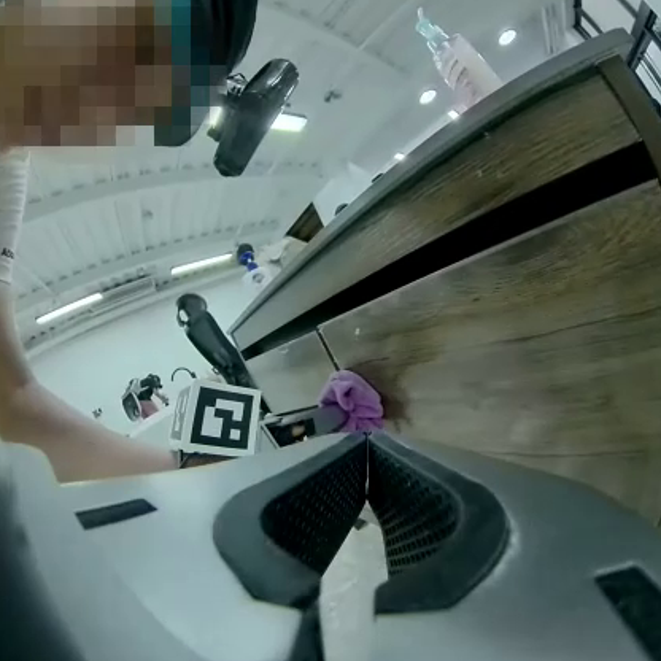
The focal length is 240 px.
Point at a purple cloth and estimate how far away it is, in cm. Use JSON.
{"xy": [345, 391], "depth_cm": 28.8}
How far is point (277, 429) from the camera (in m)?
0.221
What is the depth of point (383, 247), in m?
0.210
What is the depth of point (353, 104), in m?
2.363
